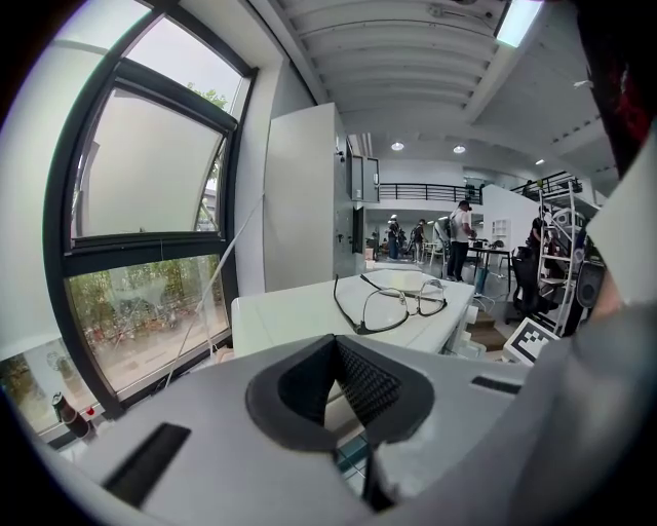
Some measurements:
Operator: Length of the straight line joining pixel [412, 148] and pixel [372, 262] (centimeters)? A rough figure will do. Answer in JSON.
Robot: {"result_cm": 460}
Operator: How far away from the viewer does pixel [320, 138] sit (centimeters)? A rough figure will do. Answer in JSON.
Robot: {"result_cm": 67}
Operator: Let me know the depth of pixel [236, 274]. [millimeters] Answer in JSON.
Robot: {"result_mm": 934}
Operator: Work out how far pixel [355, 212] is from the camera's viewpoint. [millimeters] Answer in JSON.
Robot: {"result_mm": 1297}
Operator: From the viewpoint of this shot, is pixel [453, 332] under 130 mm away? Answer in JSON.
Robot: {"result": false}
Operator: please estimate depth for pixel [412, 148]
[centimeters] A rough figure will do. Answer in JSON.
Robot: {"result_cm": 469}
